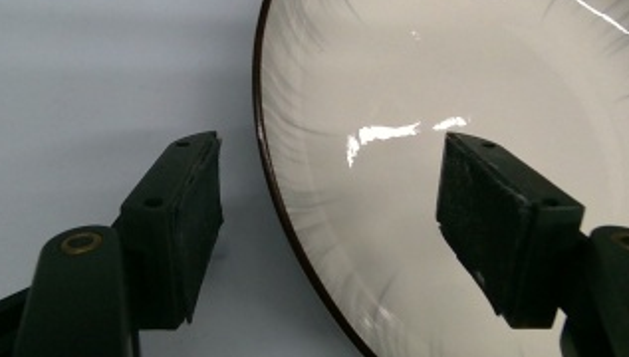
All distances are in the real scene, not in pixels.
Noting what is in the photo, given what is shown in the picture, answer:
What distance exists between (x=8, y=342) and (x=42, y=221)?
4.8 centimetres

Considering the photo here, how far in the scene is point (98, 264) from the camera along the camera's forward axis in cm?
6.2

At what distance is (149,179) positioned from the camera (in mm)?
77

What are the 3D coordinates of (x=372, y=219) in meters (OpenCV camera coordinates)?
(0.017, 0.012, 0.126)

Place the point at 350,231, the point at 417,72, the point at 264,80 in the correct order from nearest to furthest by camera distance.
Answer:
the point at 264,80 → the point at 350,231 → the point at 417,72

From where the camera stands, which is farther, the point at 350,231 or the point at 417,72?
the point at 417,72

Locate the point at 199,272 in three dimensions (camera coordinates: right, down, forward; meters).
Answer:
(-0.022, 0.018, 0.082)

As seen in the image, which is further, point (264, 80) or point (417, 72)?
point (417, 72)

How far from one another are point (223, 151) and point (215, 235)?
36 mm

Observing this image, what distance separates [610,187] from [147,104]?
0.169 m

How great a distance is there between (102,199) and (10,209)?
0.020 metres

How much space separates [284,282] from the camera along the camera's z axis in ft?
0.392

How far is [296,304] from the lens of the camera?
4.68 inches

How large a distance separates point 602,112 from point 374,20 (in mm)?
105

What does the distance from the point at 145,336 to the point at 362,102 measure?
0.295ft

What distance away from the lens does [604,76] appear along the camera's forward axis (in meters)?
0.175

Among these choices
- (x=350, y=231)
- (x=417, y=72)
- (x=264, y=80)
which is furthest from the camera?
(x=417, y=72)

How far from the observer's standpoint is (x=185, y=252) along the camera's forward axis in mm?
73

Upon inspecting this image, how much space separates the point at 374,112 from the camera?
0.137m

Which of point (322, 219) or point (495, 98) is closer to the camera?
point (322, 219)

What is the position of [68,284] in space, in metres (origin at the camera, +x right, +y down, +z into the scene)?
(-0.034, 0.015, 0.059)

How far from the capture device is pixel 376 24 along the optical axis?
145 mm

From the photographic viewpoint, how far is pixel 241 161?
0.125 metres
